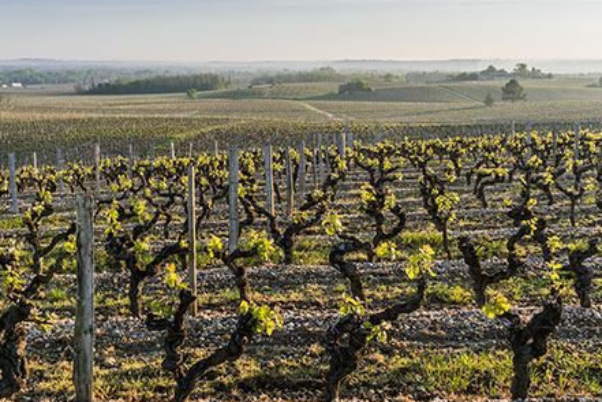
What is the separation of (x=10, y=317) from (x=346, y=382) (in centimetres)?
434

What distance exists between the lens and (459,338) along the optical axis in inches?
366

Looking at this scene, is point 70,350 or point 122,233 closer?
point 70,350

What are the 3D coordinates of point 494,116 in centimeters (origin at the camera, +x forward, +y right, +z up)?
(7876, 2579, 1117)

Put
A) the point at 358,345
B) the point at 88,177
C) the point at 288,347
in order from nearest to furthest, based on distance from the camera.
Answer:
1. the point at 358,345
2. the point at 288,347
3. the point at 88,177

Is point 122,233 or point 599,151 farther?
point 599,151

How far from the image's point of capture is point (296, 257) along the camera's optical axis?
1401 centimetres

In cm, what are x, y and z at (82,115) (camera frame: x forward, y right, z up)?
(7913, -2911, 1138)

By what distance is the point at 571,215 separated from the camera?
664 inches

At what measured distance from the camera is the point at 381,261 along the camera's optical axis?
44.1 feet

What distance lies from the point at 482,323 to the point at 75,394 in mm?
6168

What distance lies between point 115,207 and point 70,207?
35.1 feet

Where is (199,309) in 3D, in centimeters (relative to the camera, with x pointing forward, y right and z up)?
(1067, -180, -194)

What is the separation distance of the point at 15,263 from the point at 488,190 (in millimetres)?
18026

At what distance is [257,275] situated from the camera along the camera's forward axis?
12.4 metres

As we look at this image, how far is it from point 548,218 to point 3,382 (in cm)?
1516

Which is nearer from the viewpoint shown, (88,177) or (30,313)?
(30,313)

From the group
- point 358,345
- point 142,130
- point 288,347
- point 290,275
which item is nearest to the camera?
point 358,345

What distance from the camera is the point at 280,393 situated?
7789 mm

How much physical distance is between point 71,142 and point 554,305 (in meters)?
48.2

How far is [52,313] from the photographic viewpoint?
10.7 metres

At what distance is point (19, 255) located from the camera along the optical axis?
49.1 ft

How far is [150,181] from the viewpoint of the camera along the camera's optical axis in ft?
85.9
